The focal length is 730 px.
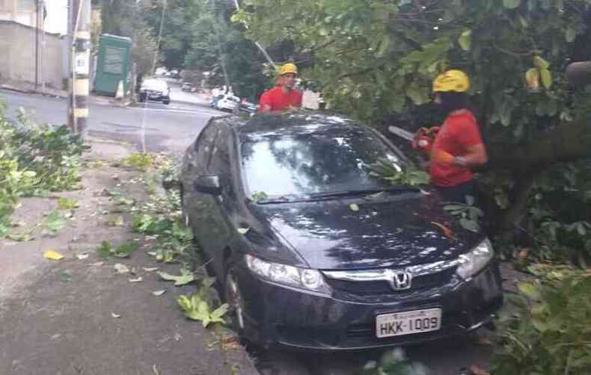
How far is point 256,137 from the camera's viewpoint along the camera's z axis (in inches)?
240

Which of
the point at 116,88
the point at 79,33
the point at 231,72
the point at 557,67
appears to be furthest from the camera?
the point at 116,88

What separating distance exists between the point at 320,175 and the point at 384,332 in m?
1.69

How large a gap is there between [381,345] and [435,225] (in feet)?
3.39

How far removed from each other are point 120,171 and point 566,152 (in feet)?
27.6

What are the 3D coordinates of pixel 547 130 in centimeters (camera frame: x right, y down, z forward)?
(236, -54, 680)

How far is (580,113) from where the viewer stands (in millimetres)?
6426

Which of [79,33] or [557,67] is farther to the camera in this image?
[79,33]

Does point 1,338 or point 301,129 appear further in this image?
point 301,129

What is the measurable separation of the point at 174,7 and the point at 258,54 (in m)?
16.3

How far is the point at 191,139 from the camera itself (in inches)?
780

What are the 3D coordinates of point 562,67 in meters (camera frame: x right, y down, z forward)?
(2.49, -1.12, 6.77)

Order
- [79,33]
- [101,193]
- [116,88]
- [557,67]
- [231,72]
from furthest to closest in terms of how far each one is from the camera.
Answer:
[116,88]
[231,72]
[79,33]
[101,193]
[557,67]

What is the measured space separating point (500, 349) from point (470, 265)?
2.52 feet

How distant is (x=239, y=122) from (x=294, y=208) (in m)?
1.70

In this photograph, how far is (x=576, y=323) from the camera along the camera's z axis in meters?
3.51

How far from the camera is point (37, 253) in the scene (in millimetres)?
6961

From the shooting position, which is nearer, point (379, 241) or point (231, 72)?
point (379, 241)

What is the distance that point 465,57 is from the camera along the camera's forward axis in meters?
5.93

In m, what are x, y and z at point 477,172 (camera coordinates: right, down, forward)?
(1.72, -0.14, 6.86)

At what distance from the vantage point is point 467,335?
4.64 meters

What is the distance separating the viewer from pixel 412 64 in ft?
18.3

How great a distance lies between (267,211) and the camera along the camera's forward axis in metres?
5.12
